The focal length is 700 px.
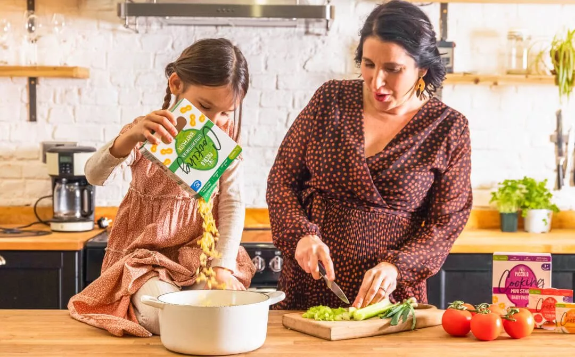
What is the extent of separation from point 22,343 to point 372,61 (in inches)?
42.3

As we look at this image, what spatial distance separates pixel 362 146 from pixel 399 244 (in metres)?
0.28

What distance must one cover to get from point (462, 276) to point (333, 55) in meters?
1.29

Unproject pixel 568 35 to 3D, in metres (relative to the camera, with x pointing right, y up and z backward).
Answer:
(1.36, 0.69, -3.39)

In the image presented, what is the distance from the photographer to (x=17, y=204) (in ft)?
11.6

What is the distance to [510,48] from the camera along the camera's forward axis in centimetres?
354

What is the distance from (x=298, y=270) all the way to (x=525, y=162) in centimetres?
209

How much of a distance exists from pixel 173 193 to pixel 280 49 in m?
1.73

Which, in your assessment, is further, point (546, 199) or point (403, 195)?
point (546, 199)

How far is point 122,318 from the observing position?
60.8 inches

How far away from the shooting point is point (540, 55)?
3.52 m

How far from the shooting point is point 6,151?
3.51 metres

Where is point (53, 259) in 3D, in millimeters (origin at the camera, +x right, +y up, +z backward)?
(-971, -337, -2906)

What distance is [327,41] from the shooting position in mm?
3549

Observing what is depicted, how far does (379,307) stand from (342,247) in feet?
1.04

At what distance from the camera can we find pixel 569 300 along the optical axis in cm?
162

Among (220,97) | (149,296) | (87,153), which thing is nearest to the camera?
(149,296)

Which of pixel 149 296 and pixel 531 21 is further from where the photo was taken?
pixel 531 21

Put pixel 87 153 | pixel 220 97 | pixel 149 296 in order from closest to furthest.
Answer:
1. pixel 149 296
2. pixel 220 97
3. pixel 87 153

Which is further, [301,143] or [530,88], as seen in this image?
[530,88]

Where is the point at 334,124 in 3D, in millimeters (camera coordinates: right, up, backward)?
(127, 146, -1905)

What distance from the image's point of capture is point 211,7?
3.07m

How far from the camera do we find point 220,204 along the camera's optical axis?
2002 millimetres
